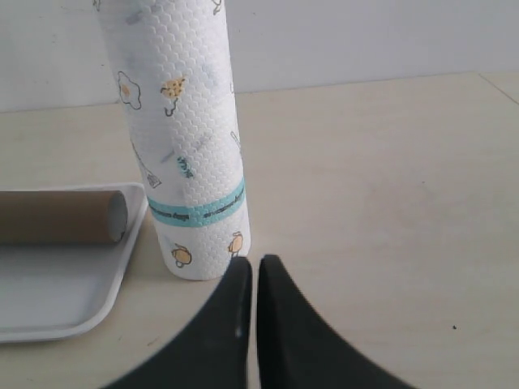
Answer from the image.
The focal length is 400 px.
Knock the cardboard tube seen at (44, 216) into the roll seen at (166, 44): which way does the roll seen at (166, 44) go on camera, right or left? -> right
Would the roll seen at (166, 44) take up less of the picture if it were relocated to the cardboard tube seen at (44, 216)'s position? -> yes
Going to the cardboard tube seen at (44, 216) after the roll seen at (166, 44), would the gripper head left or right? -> left
